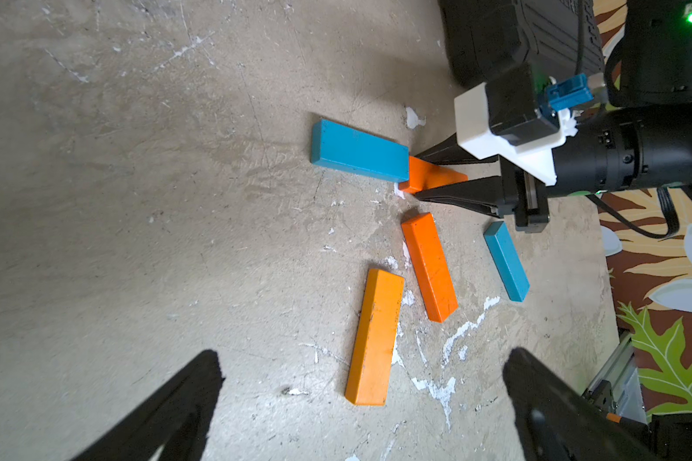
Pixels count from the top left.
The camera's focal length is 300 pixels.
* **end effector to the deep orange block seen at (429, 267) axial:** 14.7cm
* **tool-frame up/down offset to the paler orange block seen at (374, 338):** down by 9.5cm
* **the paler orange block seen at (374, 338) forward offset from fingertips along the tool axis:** 8.8cm
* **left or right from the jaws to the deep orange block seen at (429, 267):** right
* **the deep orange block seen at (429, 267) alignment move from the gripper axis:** right by 5.5cm and down by 8.1cm
